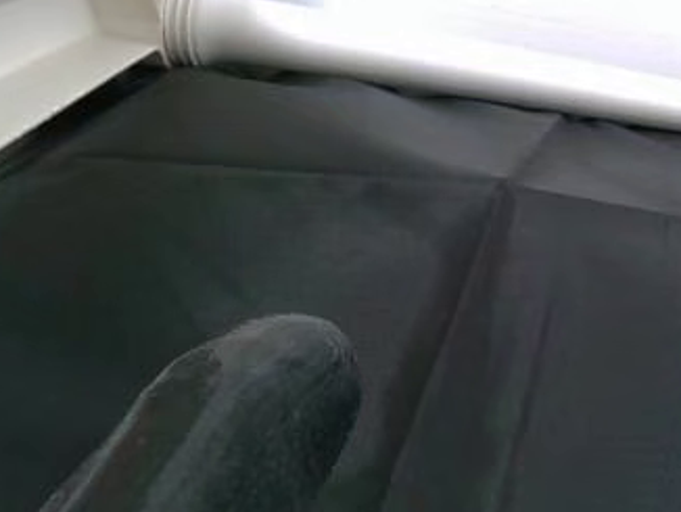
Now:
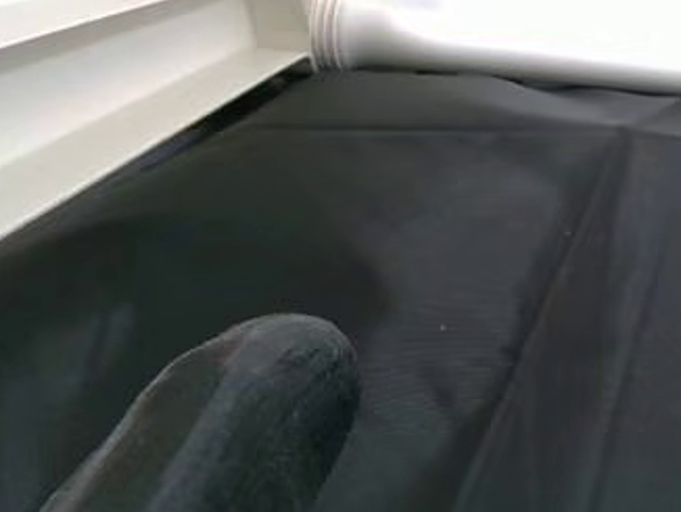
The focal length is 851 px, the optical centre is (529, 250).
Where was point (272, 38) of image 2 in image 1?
[117, 26]
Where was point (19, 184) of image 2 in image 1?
out of view
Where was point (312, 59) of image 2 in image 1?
[163, 54]
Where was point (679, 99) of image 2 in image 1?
[559, 117]
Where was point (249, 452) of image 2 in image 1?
on the gripper
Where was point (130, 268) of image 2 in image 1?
out of view
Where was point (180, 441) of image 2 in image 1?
on the gripper
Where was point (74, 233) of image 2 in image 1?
out of view
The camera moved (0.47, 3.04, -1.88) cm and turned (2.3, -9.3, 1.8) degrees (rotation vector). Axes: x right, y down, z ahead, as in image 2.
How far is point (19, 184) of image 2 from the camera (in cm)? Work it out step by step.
Match in image 1: out of view, so can't triangulate
Depth ≈ 28.4 cm
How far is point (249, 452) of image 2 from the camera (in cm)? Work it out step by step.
Match in image 1: it moves with the camera, so can't triangulate
Depth ≈ 7.1 cm
